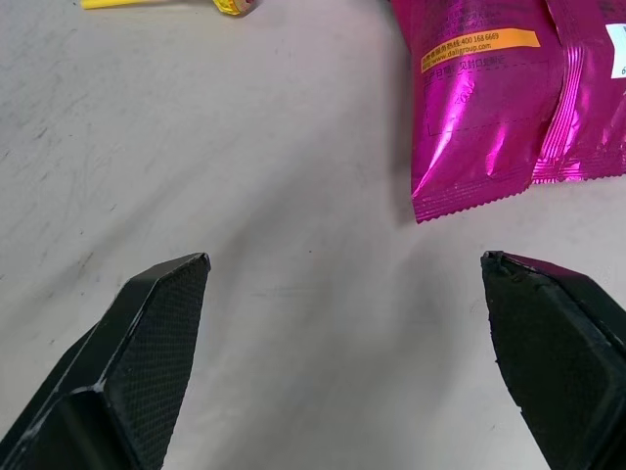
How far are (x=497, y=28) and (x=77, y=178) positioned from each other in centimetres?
16.1

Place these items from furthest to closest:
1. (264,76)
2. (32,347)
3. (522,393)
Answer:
1. (264,76)
2. (32,347)
3. (522,393)

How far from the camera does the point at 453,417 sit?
0.377ft

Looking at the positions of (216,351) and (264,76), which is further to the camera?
(264,76)

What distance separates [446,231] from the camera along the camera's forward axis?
5.57 inches

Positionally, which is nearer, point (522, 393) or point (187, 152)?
point (522, 393)

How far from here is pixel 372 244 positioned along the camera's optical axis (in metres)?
0.139

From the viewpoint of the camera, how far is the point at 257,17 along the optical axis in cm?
18.5

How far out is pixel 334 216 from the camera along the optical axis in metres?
0.143

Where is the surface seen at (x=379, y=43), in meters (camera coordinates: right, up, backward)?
(0.033, 0.091, -0.182)

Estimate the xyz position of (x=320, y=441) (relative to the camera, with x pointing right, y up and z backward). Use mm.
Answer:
(4, -61, -114)

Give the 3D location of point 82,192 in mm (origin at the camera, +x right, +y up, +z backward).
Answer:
(-84, 16, -142)

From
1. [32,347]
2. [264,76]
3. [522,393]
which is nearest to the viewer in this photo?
[522,393]

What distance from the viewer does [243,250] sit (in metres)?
0.136

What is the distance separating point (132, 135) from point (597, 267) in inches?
7.27

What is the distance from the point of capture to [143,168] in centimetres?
14.8

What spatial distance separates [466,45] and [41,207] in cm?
16.1

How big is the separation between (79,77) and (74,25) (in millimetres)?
33

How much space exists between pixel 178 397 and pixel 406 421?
0.071m

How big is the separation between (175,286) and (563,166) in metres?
0.151

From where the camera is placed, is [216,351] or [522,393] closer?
[522,393]

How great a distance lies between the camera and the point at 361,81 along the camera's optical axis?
171 mm

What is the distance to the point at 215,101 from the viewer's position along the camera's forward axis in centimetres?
16.3
